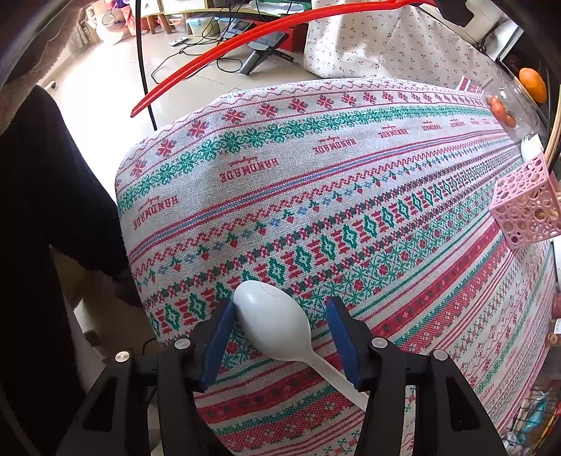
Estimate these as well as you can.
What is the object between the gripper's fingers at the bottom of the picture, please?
A white spoon

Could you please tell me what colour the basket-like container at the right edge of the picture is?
Pink

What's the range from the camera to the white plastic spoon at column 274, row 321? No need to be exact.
Looks like 11 centimeters.

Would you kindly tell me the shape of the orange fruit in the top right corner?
Round

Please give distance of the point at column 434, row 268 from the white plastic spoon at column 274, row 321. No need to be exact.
My estimate is 13 centimeters.

